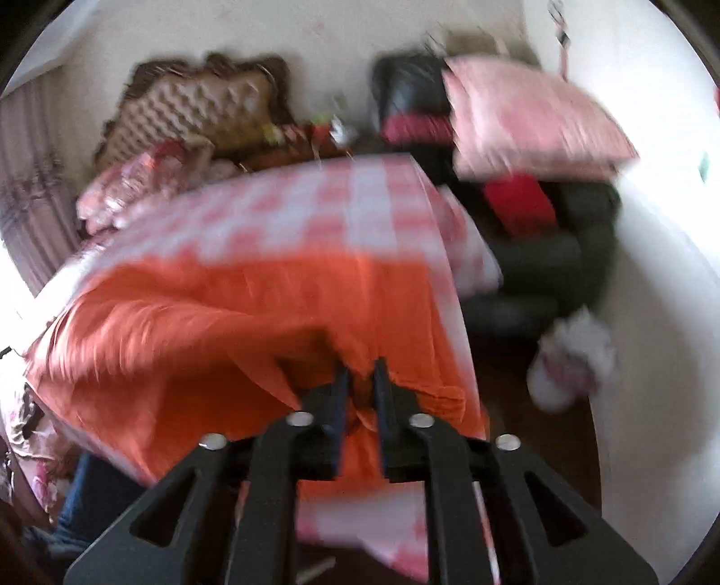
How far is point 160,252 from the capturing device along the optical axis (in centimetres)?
38.0

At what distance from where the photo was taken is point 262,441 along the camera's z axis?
62mm

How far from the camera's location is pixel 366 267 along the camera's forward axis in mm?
233

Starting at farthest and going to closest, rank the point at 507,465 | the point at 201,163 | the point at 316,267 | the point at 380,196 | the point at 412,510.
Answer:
the point at 201,163 → the point at 380,196 → the point at 316,267 → the point at 412,510 → the point at 507,465

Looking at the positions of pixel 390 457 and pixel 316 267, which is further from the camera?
pixel 316 267

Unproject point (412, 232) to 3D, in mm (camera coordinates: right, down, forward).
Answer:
(58, -78, 312)

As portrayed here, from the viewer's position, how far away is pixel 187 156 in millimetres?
1140

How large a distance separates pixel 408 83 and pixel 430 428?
1219 mm

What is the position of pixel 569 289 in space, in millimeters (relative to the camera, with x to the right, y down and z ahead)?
(609, -32, 653)

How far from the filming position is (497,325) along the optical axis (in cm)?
79.5

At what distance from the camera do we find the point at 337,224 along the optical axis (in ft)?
1.126

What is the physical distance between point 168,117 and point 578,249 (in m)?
2.280

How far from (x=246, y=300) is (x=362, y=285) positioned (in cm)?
10.1

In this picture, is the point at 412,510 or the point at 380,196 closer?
the point at 412,510

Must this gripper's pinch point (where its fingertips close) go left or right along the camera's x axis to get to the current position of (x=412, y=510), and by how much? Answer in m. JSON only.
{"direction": "right", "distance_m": 0.028}

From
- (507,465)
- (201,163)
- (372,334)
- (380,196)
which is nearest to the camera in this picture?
(507,465)

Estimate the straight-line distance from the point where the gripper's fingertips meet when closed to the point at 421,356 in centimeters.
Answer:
6.0

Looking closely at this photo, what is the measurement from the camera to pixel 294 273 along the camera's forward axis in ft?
0.801

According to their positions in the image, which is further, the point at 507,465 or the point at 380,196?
the point at 380,196

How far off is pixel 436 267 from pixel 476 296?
1.752 ft

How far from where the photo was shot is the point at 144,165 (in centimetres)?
92.1

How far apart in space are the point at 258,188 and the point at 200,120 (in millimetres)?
1435

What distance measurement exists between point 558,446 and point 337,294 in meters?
0.931

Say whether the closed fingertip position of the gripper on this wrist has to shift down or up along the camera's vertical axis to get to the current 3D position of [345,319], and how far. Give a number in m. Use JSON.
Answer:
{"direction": "up", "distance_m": 0.023}

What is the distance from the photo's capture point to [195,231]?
405 millimetres

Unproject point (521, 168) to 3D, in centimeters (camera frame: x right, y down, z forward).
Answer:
(44.7, -36.9, 62.5)

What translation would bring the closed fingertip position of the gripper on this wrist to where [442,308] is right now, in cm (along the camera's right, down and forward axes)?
(6.7, -2.9, 10.0)
